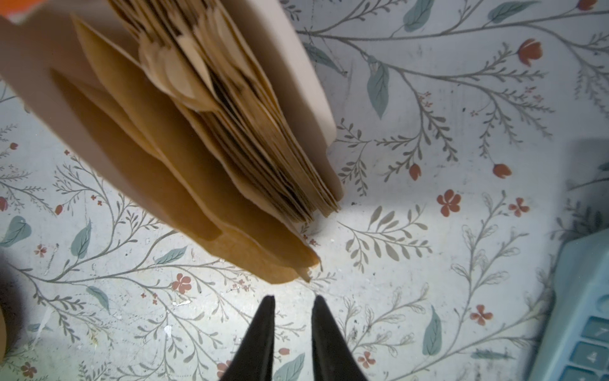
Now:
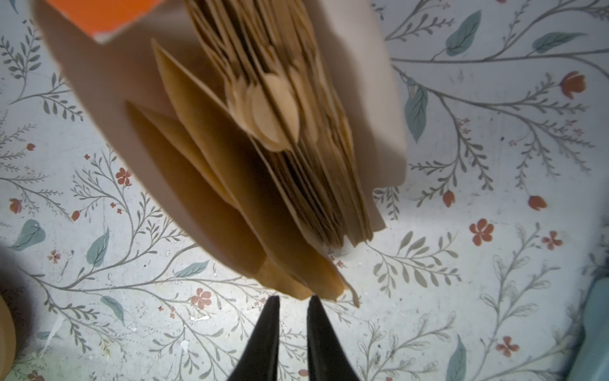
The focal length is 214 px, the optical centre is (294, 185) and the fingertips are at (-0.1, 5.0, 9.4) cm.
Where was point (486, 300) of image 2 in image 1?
[458, 270]
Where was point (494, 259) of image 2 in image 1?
[463, 229]
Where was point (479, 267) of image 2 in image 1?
[449, 238]
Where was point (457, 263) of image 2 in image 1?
[427, 234]
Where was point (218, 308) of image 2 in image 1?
[198, 292]
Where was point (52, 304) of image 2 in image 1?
[40, 296]
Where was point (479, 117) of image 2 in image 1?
[439, 90]
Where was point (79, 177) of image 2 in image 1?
[60, 172]
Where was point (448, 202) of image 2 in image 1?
[414, 175]
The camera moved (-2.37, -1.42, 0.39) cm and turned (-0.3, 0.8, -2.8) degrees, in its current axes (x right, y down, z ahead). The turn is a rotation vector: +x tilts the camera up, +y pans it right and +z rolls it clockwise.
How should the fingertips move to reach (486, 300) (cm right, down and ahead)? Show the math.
Match in image 1: (458, 270)
Lens distortion: small
Corrected for the turn = (458, 270) rotated by (0.3, -0.8, 2.8) degrees = (449, 276)
Disparity in x = 449 − 486 = -37 px
Pixels from centre = 449 − 294 = 155 px
Depth = (focal length × move right − pixels from centre × move ahead) ÷ disparity = (214 × (-2.37) − 155 × 0.39) ÷ (-37) = (-507.18 − 60.45) ÷ (-37) = -567.63 ÷ (-37) = 15.3 cm
Right of the camera ≈ 13.8 cm
Down from the camera ≈ 7.7 cm
From the fingertips = (right, down, depth) − fingertips = (13.8, 7.7, 15.3) − (-0.1, 5.0, 9.4) = (13.9, 2.7, 5.9) cm
Between the fingers? no
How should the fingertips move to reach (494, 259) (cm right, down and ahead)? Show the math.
Match in image 1: (463, 229)
Lens distortion: small
Corrected for the turn = (463, 229) rotated by (0.3, -0.8, 2.8) degrees = (456, 235)
Disparity in x = 456 − 494 = -38 px
Pixels from centre = 456 − 294 = 162 px
Depth = (focal length × move right − pixels from centre × move ahead) ÷ disparity = (214 × (-2.37) − 162 × 0.39) ÷ (-38) = (-507.18 − 63.18) ÷ (-38) = -570.36 ÷ (-38) = 15.0 cm
Right of the camera ≈ 14.1 cm
Down from the camera ≈ 4.9 cm
From the fingertips = (right, down, depth) − fingertips = (14.1, 4.9, 15.0) − (-0.1, 5.0, 9.4) = (14.2, -0.1, 5.6) cm
Between the fingers? no
